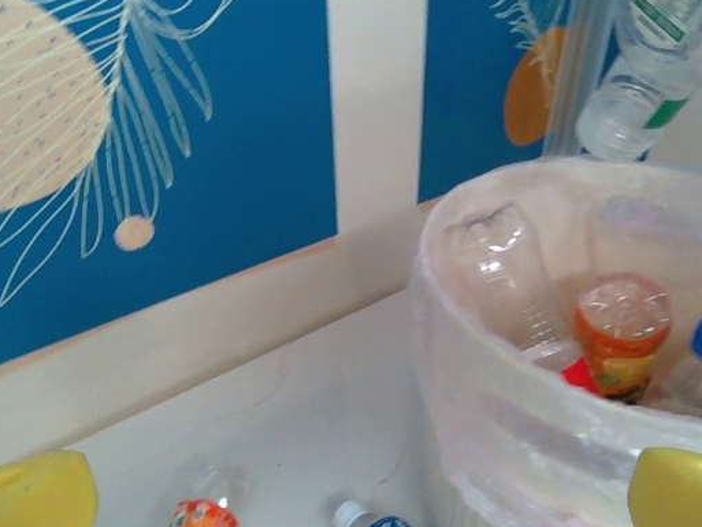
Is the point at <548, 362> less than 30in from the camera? yes
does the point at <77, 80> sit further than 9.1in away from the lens yes
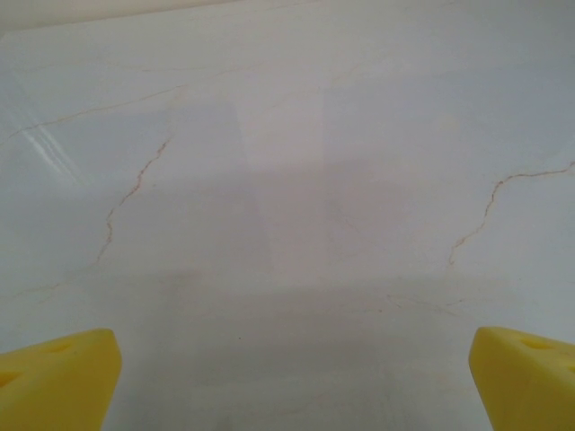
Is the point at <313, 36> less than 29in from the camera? yes
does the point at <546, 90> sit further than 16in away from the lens no
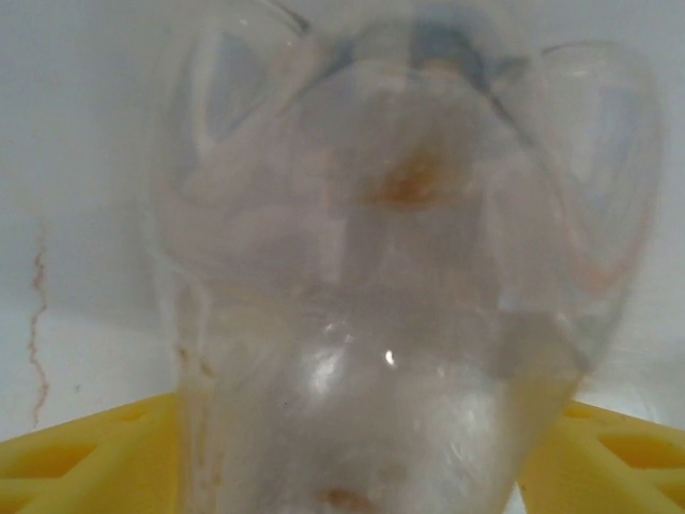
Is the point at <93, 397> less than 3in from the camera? no
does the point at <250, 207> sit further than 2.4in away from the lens yes
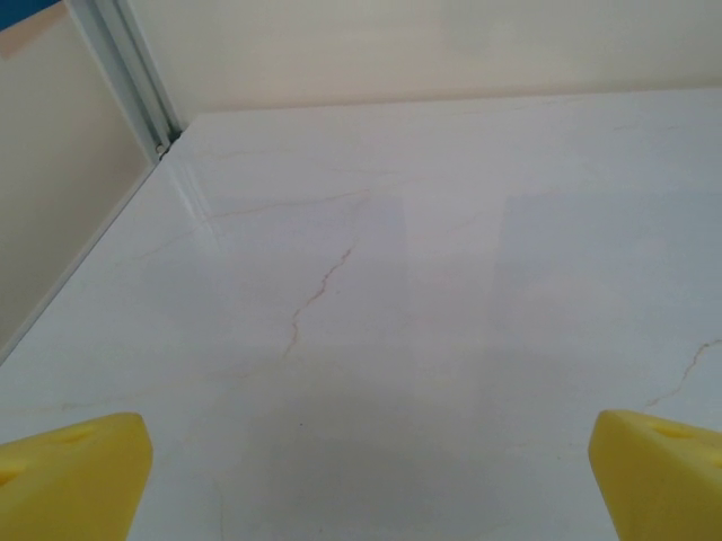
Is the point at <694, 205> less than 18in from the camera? yes
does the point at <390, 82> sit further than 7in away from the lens yes
